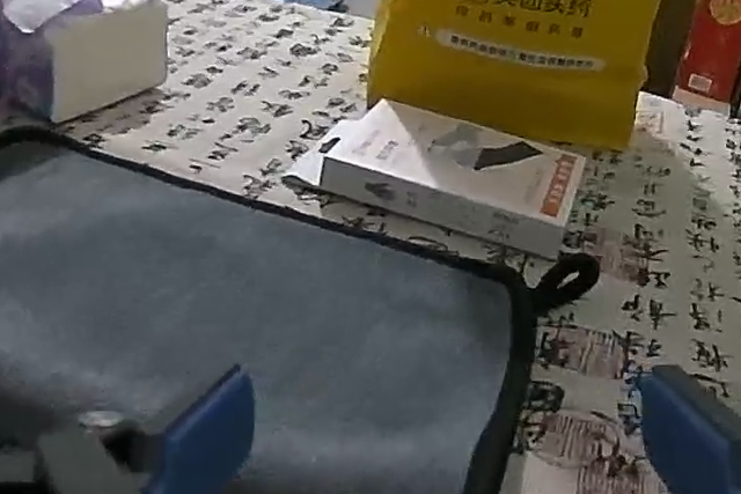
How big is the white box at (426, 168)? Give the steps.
Physical span ≈ 13.7 cm
Opposite edges: (326, 139), (571, 210)
Apparent span = sqrt((571 - 326)^2 + (210 - 139)^2) = 255 px
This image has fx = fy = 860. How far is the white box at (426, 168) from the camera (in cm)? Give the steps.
Distance from the camera = focal length * physical span / apparent span = 860 * 13.7 / 255 = 46.2 cm
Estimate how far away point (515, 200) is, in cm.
44.2
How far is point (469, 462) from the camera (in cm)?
26.1
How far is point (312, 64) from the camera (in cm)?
63.0
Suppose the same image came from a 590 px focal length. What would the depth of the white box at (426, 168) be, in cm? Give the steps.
Distance from the camera = focal length * physical span / apparent span = 590 * 13.7 / 255 = 31.7 cm
